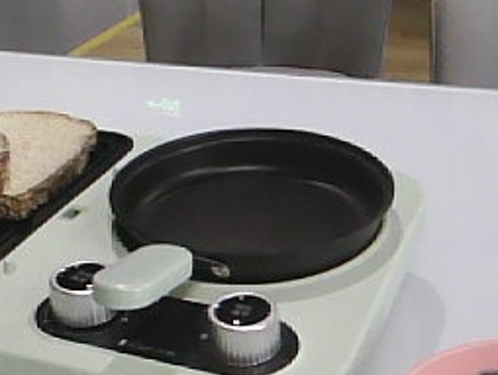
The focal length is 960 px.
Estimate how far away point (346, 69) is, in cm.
180.7
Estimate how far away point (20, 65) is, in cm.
102.4
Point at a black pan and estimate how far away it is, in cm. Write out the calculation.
Pixel: (267, 207)
Opposite edges: (112, 205), (389, 205)
Size in pixels = 389 - 112 = 277 px
Actual size ≈ 15.6 cm
Distance from the camera = focal length * actual size / size in pixels = 960 * 15.6 / 277 = 54.1 cm
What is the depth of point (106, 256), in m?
0.527
